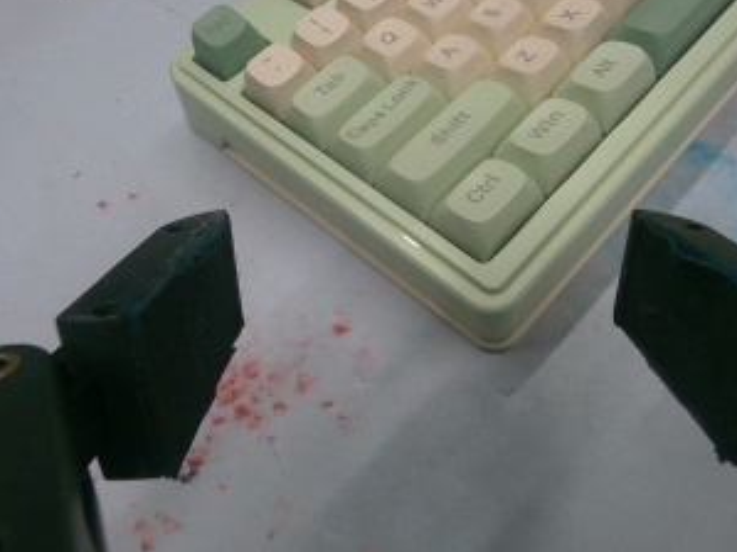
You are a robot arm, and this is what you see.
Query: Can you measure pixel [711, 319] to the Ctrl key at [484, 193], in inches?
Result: Approximately 2.2 inches.
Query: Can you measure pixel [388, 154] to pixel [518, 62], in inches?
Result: Approximately 1.6 inches.
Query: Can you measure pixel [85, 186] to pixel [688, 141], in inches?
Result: Approximately 8.1 inches.
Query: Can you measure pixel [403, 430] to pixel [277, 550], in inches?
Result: Approximately 1.6 inches.
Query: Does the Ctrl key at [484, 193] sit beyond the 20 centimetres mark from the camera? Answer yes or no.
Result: No.
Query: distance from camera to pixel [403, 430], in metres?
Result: Its depth is about 0.129 metres.
